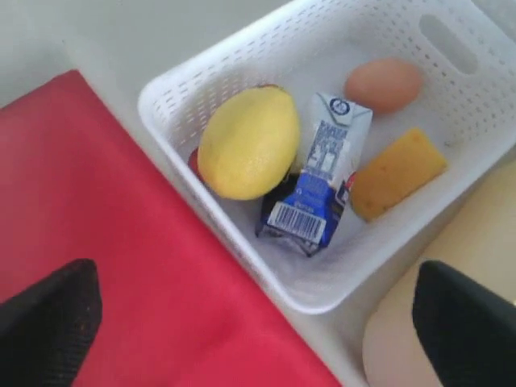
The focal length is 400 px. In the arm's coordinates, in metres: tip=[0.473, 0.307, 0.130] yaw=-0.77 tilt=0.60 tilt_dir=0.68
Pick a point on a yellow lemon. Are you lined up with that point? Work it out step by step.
Yellow lemon: pixel (250, 140)
Spot straight below the gripper: (233, 281)
Offset right in the image ≈ 0.003 m
Offset up in the image ≈ 0.075 m
Image right, in the arm's axes = (cos(yaw), sin(yaw)) = (cos(-0.77), sin(-0.77)) = (0.718, -0.696)
Image up, in the arm's axes = (-sin(yaw), cos(yaw)) = (0.696, 0.718)
Move = offset right * image right + offset up * image up = 0.003 * (0.718, -0.696) + 0.075 * (0.696, 0.718) = (0.054, 0.052) m
Goal = tip + move = (0.473, 0.307) + (0.054, 0.052) = (0.527, 0.359) m
Length of the move = sqrt(0.054^2 + 0.052^2) = 0.075 m
Lined up (within 0.02 m)? 0.075 >= 0.02, so no
